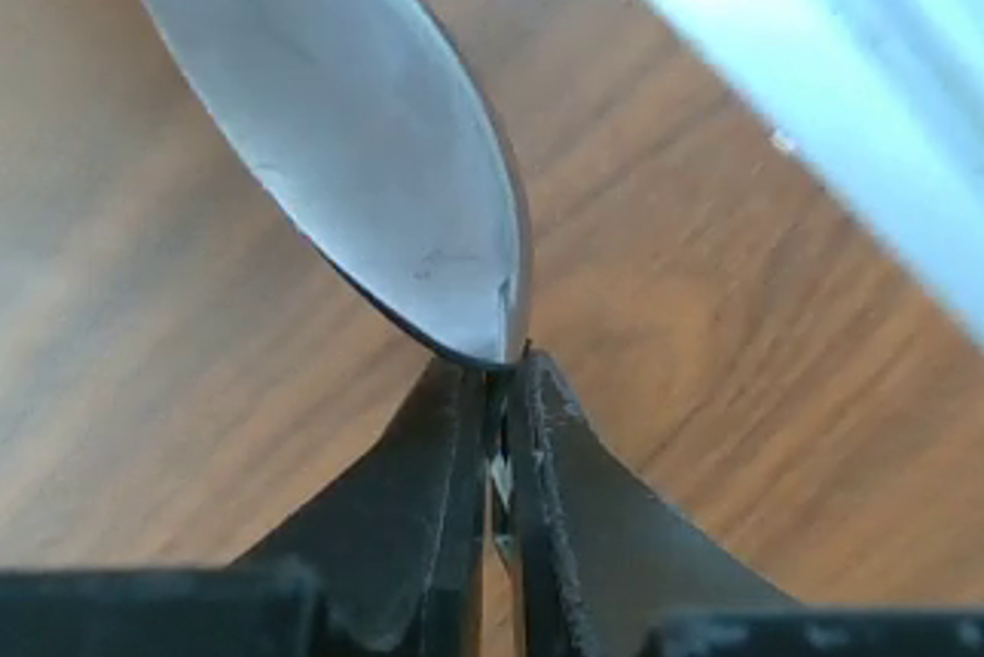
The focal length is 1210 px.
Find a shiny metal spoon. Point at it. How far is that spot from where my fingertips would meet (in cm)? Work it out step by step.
Where the fingertips would meet: pixel (496, 374), depth ≈ 14.9 cm
Shiny metal spoon: pixel (343, 96), depth ≈ 13.3 cm
Ahead = object depth - fingertip depth = 13.3 - 14.9 = -1.6 cm
Right of the fingertips ≈ -1.7 cm
Down from the fingertips ≈ -3.3 cm
Straight-line distance = √(ahead² + right² + down²) = √((-1.6)² + (-1.7)² + (-3.3)²) = 4.0 cm
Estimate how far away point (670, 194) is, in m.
0.189
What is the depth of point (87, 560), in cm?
19.2
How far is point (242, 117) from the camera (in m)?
0.134
